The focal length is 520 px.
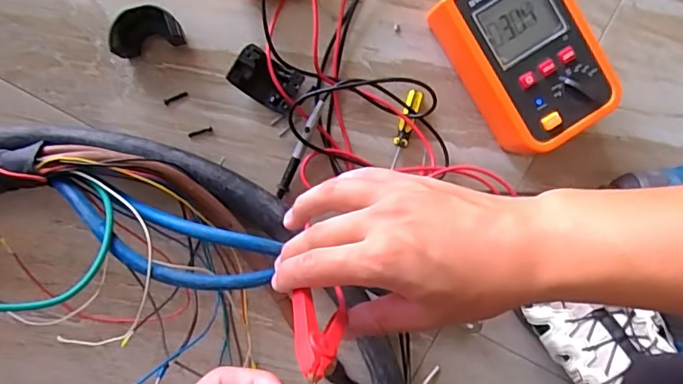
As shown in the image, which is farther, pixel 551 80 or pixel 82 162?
pixel 551 80

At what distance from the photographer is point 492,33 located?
0.444m

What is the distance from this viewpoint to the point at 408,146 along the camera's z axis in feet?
1.634

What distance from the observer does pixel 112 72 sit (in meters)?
0.473

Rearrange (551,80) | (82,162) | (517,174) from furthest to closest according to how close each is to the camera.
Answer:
(517,174)
(551,80)
(82,162)

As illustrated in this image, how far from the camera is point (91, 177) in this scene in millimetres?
404

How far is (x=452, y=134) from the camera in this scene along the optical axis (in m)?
0.504

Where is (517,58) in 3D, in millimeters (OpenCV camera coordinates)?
(148, -113, 442)

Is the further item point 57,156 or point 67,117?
point 67,117

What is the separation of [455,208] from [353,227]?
55 mm

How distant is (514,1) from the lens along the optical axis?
444 millimetres

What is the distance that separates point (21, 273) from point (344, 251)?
35.2 centimetres

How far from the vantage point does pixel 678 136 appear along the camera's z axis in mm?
529

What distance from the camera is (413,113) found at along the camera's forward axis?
0.481m

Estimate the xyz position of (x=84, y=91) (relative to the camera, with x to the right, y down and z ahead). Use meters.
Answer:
(-0.232, -0.091, 0.475)

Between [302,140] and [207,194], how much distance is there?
3.81 inches

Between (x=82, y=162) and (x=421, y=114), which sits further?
(x=421, y=114)

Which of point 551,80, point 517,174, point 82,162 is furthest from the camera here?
point 517,174

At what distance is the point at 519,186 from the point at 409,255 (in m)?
0.289

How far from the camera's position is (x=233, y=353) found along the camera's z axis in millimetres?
496

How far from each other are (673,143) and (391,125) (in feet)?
0.949

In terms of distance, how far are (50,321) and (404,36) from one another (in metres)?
0.418

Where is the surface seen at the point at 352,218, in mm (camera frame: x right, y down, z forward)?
(6, 14, 286)
